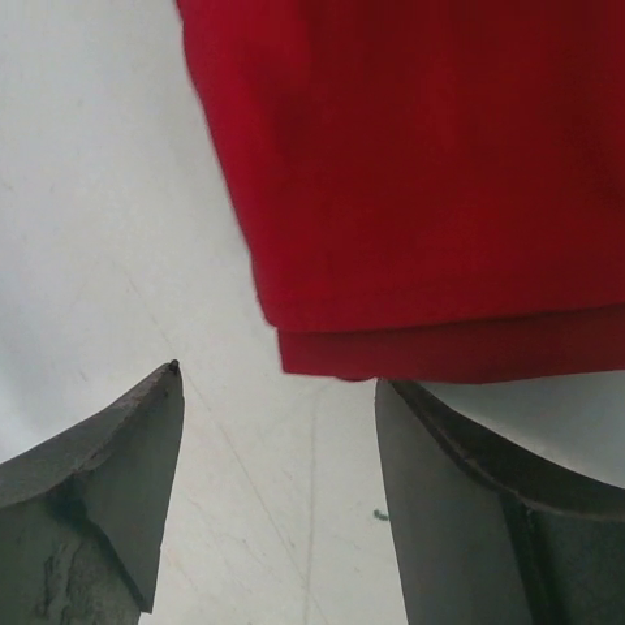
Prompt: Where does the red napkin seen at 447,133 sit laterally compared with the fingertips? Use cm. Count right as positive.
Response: 3.1

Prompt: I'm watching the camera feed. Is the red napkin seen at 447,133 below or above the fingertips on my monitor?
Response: above

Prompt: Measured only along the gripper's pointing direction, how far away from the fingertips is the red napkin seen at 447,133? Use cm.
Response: 0.7

